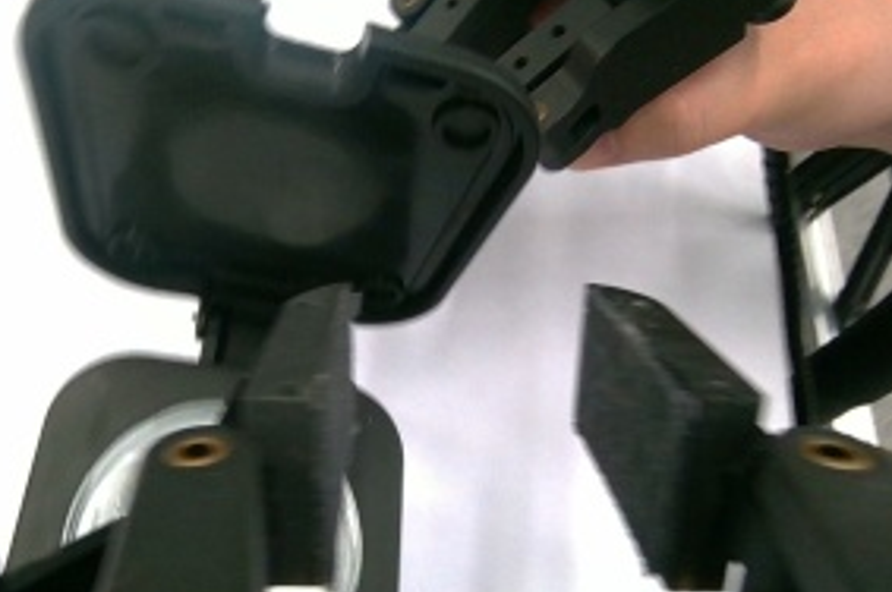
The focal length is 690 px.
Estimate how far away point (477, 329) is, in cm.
26.5
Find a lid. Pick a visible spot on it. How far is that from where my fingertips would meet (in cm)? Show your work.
Where the fingertips would meet: at (461, 343), depth ~ 11.2 cm
Lid: at (275, 165), depth ~ 10.9 cm
Forward = object depth - fingertip depth = 10.9 - 11.2 = -0.3 cm
Right of the fingertips ~ -3.0 cm
Down from the fingertips ~ -2.8 cm
Distance = sqrt(forward**2 + right**2 + down**2) = sqrt((-0.3)**2 + (-3.0)**2 + (-2.8)**2) = 4.1 cm
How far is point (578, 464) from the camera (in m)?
0.255
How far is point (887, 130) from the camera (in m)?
0.201
